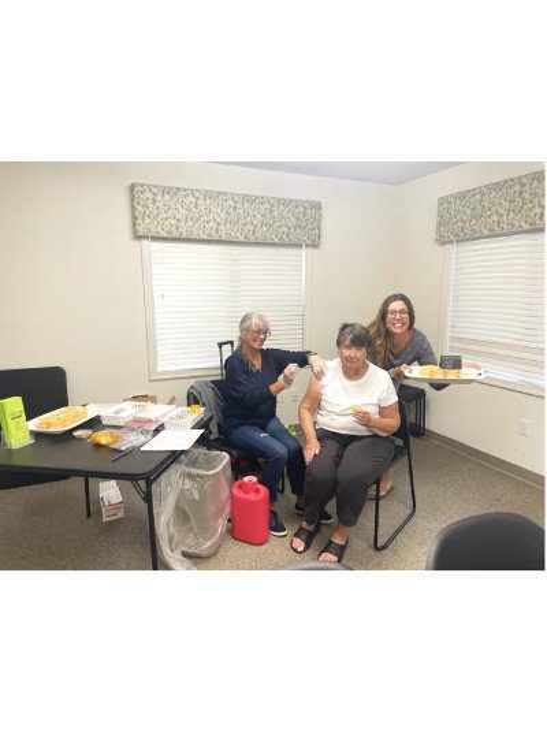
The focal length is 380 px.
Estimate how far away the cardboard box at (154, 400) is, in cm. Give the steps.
Edges: (128, 397), (176, 400)
True span ≈ 35.6 cm
Span in pixels = √((176 - 128)² + (400 - 397)²) = 48 px
Distance = focal length · true span / span in pixels = 380 · 35.6 / 48 = 281.8 cm
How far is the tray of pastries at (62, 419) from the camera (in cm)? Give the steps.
Edges: (31, 432), (94, 408)
True span ≈ 32.4 cm
Span in pixels = √((94 - 31)² + (432 - 408)²) = 67 px
Distance = focal length · true span / span in pixels = 380 · 32.4 / 67 = 183.8 cm
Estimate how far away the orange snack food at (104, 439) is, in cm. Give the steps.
Edges: (90, 436), (120, 440)
True span ≈ 12.9 cm
Span in pixels = √((120 - 90)² + (440 - 436)²) = 30 px
Distance = focal length · true span / span in pixels = 380 · 12.9 / 30 = 163.4 cm
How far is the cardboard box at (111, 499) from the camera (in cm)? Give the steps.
Edges: (108, 480), (114, 520)
True span ≈ 24.1 cm
Span in pixels = √((114 - 108)² + (520 - 480)²) = 40 px
Distance = focal length · true span / span in pixels = 380 · 24.1 / 40 = 228.9 cm
